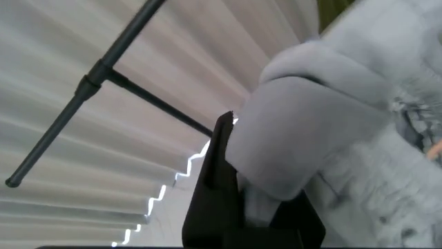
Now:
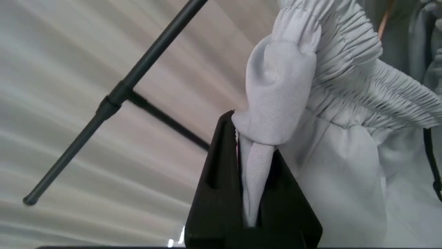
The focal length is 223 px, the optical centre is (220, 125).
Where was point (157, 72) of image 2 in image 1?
hidden
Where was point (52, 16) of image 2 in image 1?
out of view
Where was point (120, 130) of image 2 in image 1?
[92, 100]
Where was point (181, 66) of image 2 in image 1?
[153, 31]
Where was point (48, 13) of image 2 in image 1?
out of view
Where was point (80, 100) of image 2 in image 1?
[43, 70]
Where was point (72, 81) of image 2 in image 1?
[31, 49]
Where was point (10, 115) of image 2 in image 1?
out of view
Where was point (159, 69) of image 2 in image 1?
hidden
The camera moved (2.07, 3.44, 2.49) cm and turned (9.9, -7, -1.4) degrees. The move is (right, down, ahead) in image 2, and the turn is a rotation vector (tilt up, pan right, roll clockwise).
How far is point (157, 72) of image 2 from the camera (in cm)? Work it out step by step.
In image 1: hidden, so can't triangulate
Depth by eye ≈ 104.2 cm
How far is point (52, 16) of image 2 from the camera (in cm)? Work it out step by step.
In image 1: out of view, so can't triangulate
Depth by eye ≈ 81.9 cm
